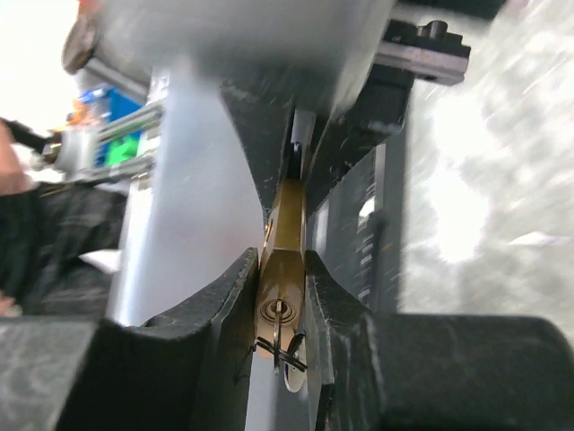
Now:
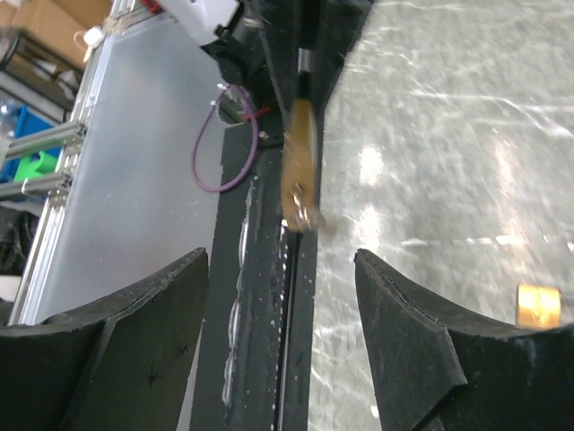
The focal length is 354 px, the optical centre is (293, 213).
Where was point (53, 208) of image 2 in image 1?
[141, 190]
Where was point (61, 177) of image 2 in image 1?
[145, 160]
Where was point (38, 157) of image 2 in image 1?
[123, 142]
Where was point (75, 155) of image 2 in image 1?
[156, 138]
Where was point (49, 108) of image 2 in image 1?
[135, 86]
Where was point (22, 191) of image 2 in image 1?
[116, 174]
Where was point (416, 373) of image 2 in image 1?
on the gripper
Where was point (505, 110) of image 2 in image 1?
out of view
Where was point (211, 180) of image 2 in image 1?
hidden
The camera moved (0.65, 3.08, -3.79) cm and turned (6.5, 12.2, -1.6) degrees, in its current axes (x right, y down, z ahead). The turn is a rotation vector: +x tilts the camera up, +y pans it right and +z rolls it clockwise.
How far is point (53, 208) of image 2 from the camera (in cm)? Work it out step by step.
Match in image 1: (141, 190)
Lens distortion: small
Without the rotation = (141, 190) rotated by (-6.5, -12.2, 1.6) degrees = (42, 224)
Shift in y = 224 - 208 = 16 px
Pixels from centre = 224 - 213 = 11 px
Depth = (focal length * move down - pixels from centre * move ahead) / shift = (354 * 3.08 - 11 * (-3.79)) / 16 = (1090.32 - (-41.69)) / 16 = 1132.01 / 16 = 70.8 cm
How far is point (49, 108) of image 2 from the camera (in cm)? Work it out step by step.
Match in image 1: (135, 86)
Lens distortion: small
Without the rotation = (135, 86) rotated by (-6.5, -12.2, 1.6) degrees = (45, 111)
Shift in x = 45 - 49 = -4 px, too small to triangulate
Depth by eye ~ 194.9 cm
